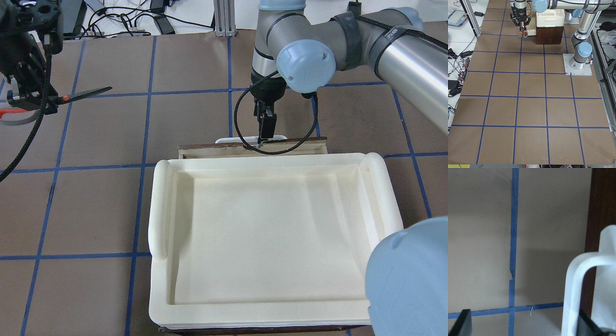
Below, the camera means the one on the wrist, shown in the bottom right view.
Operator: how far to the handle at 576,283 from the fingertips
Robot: Approximately 6.1 cm.
